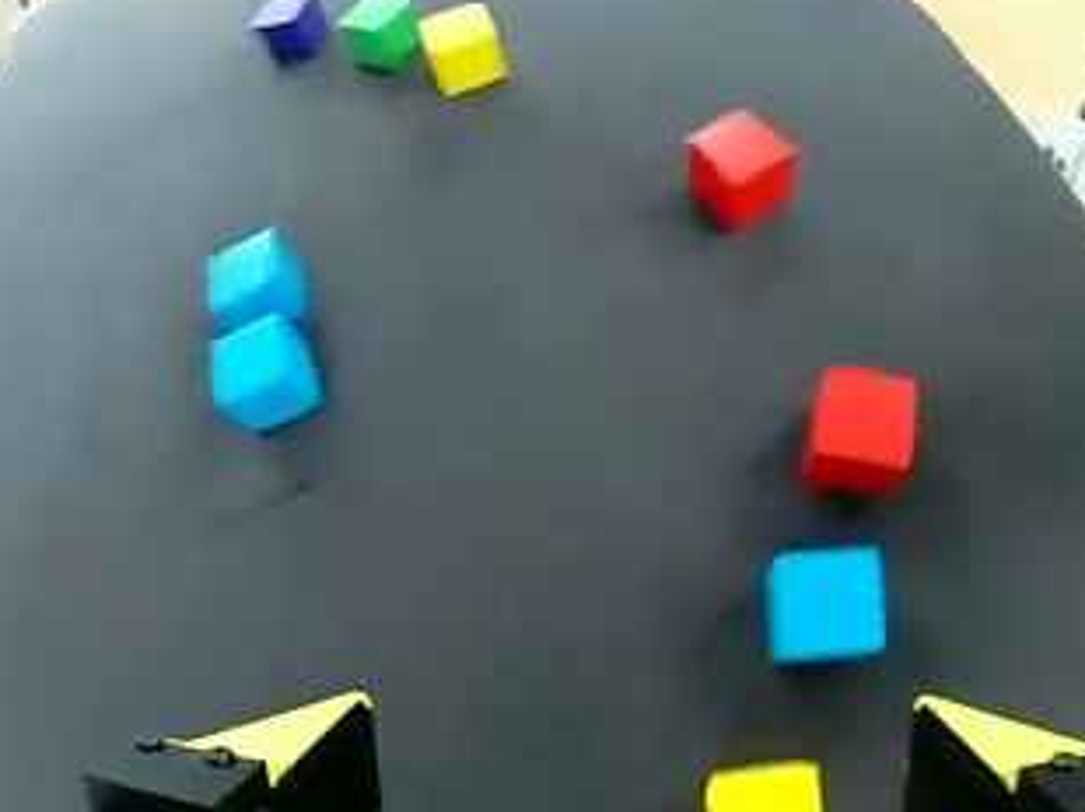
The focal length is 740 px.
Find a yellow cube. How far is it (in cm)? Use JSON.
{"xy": [764, 810], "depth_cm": 18.4}
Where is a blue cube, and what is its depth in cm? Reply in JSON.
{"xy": [827, 596], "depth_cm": 20.3}
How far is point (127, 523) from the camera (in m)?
0.26
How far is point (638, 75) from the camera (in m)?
0.32
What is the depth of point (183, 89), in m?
0.37
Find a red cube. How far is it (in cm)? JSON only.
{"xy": [740, 159], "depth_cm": 26.0}
